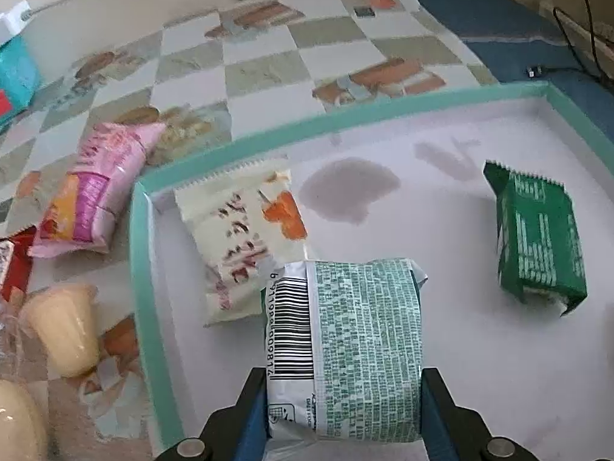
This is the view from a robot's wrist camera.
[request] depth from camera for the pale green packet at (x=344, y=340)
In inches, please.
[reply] ~4.5 inches.
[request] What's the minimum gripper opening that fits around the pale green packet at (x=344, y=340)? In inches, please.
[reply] ~1.9 inches.
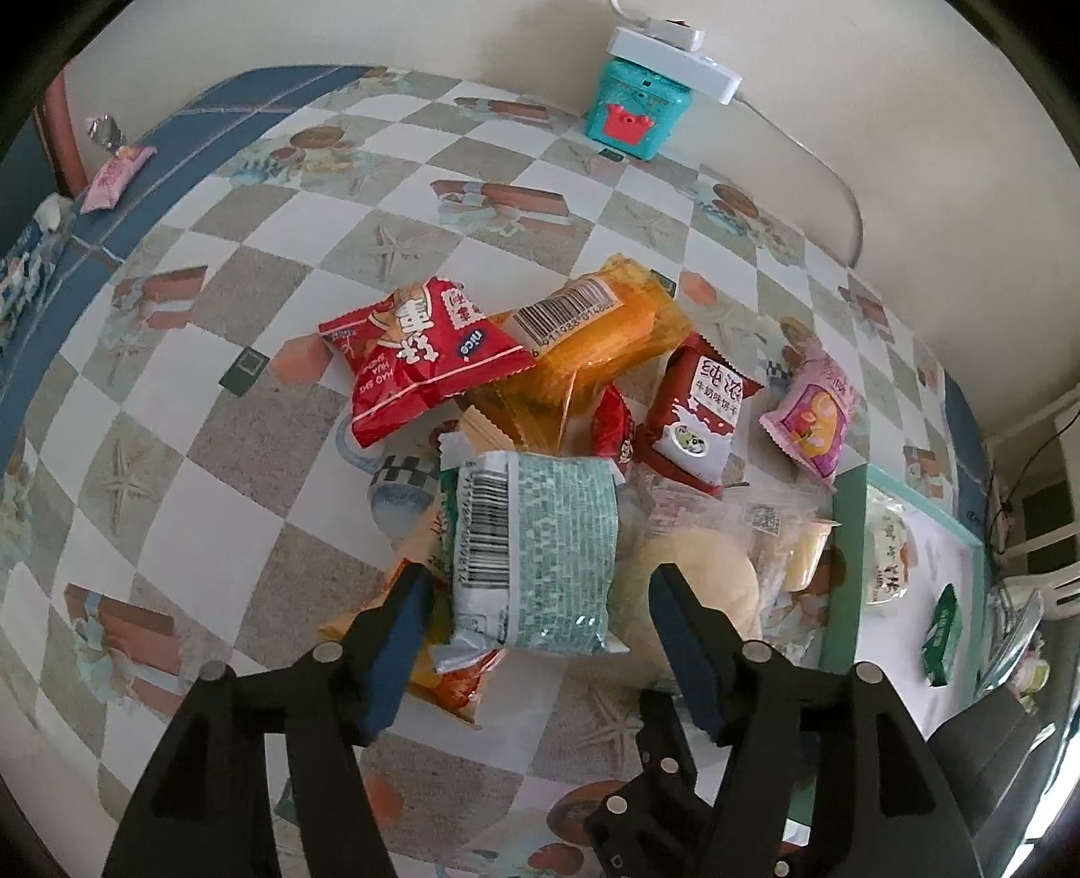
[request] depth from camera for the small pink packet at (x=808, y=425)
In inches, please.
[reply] ~7.8 inches.
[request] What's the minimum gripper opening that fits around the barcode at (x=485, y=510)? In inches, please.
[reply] ~0.5 inches.
